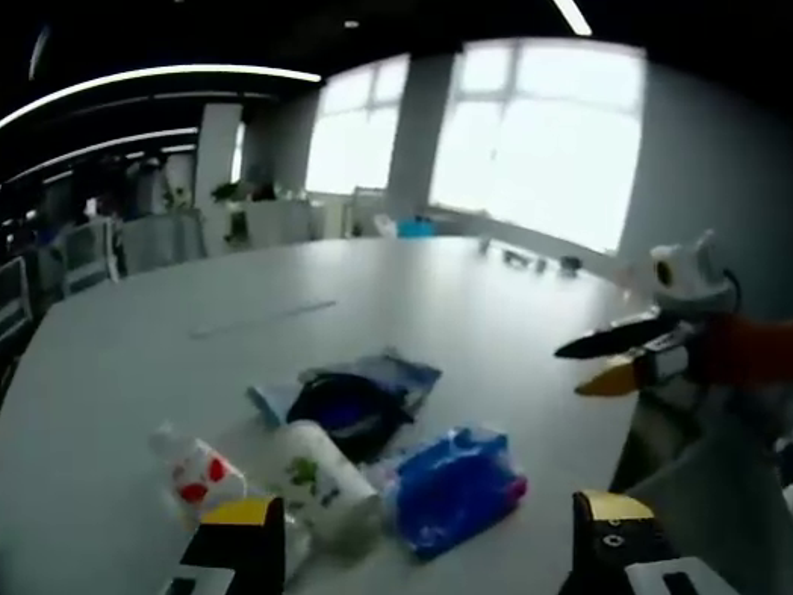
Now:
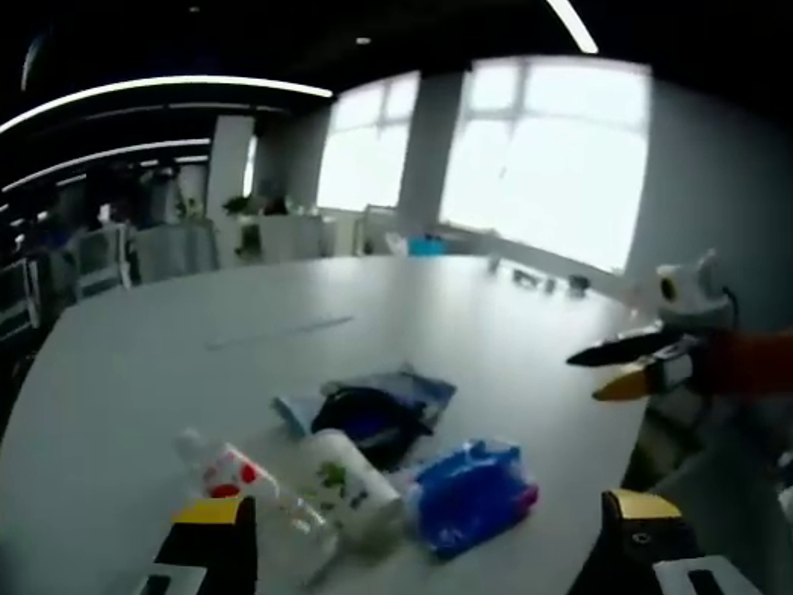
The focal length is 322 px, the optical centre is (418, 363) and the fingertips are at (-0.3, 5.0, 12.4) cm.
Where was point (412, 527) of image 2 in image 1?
[390, 523]
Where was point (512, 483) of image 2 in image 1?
[499, 474]
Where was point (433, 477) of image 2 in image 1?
[415, 469]
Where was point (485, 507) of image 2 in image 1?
[470, 500]
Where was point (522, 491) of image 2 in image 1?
[511, 482]
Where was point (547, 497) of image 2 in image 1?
[536, 488]
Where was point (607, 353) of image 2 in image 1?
[598, 343]
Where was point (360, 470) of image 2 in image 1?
[333, 465]
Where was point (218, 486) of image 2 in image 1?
[187, 485]
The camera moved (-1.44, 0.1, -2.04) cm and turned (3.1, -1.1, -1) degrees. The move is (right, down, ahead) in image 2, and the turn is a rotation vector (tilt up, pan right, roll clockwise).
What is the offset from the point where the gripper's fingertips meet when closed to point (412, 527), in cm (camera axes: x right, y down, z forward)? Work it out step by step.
Match in image 1: (390, 523)
Lens distortion: too large to triangulate
Depth ≈ 25.6 cm
Right of the camera ≈ -0.5 cm
Down from the camera ≈ 14.4 cm
Offset = (right, down, depth) - fingertips = (-0.5, 14.4, 25.6) - (-0.3, 5.0, 12.4) = (-0.2, 9.4, 13.2) cm
Between the fingers? no
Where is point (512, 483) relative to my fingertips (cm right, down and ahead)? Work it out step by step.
Match in image 1: (499, 474)
Lens distortion: too large to triangulate
Depth ≈ 29.2 cm
Right of the camera ≈ 9.2 cm
Down from the camera ≈ 11.9 cm
Offset = (right, down, depth) - fingertips = (9.2, 11.9, 29.2) - (-0.3, 5.0, 12.4) = (9.5, 6.9, 16.8) cm
Between the fingers? no
